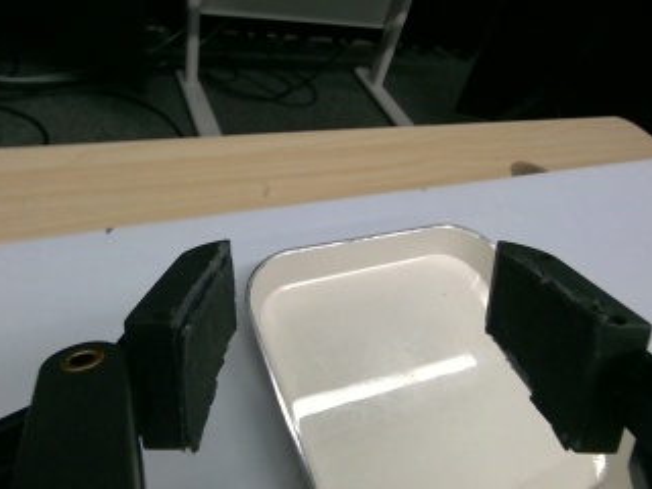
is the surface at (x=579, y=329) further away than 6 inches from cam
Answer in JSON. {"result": false}
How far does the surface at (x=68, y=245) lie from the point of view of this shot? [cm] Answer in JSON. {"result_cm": 21.1}
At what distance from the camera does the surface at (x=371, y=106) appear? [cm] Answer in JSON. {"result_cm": 178.8}
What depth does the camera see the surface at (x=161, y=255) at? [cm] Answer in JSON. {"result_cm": 22.0}
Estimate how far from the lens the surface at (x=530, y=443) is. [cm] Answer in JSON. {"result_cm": 20.1}
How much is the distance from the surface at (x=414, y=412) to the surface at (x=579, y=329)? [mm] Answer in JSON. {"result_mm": 139}
